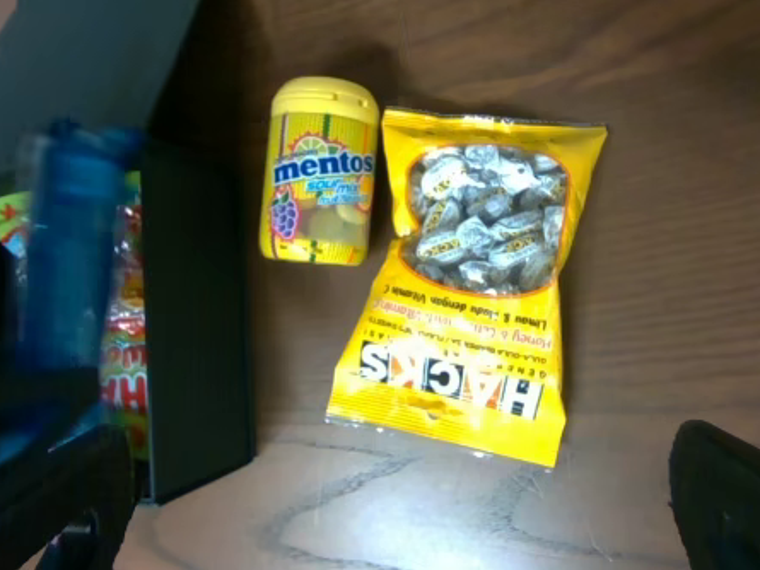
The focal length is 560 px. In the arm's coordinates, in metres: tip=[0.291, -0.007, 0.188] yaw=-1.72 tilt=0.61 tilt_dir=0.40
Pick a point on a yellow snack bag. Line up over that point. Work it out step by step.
Yellow snack bag: pixel (450, 367)
Spot straight below the gripper: (521, 369)
Offset right in the picture ≈ -0.032 m
Offset up in the picture ≈ 0.000 m
Picture right, in the arm's axes = (cos(yaw), sin(yaw)) = (cos(-1.72), sin(-1.72)) = (-0.149, -0.989)
Picture up, in the arm's axes = (-sin(yaw), cos(yaw)) = (0.989, -0.149)
Move = offset right · picture right + offset up · picture up = -0.032 · (-0.149, -0.989) + 0.000 · (0.989, -0.149) = (0.005, 0.032) m
New position = tip + move = (0.291, -0.007) + (0.005, 0.032) = (0.296, 0.025) m
Distance to move = √(0.005² + 0.032²) = 0.032 m
Lined up already (within 0.02 m)? 0.032 ≥ 0.02, so no
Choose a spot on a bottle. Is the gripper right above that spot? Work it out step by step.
Bottle: pixel (323, 127)
Spot straight below the gripper: (521, 369)
Offset right in the picture ≈ -0.089 m
Offset up in the picture ≈ 0.115 m
Picture right, in the arm's axes = (cos(yaw), sin(yaw)) = (cos(-1.72), sin(-1.72)) = (-0.149, -0.989)
Picture up, in the arm's axes = (-sin(yaw), cos(yaw)) = (0.989, -0.149)
Move = offset right · picture right + offset up · picture up = -0.089 · (-0.149, -0.989) + 0.115 · (0.989, -0.149) = (0.127, 0.071) m
New position = tip + move = (0.291, -0.007) + (0.127, 0.071) = (0.418, 0.064) m
Distance to move = √(0.127² + 0.071²) = 0.145 m
Lined up (within 0.02 m)? 0.145 ≥ 0.02, so no
